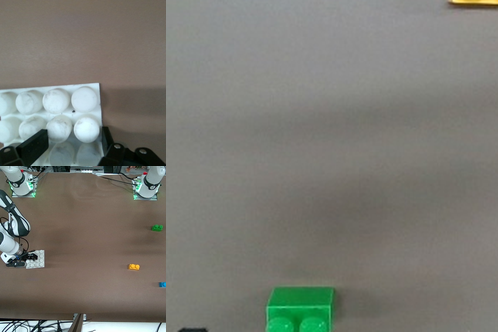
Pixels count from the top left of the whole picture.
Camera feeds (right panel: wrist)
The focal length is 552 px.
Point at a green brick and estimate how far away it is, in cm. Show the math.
Position in the image: (301, 312)
Endpoints: (265, 314), (332, 314)
Size in pixels = 332 - 265 = 67 px
Real size ≈ 6.6 cm
Distance from the camera = focal length × real size / size in pixels = 552 × 6.6 / 67 = 54.4 cm
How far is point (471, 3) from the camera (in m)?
0.511
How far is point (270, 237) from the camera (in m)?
0.553
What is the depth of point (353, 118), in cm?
52.8
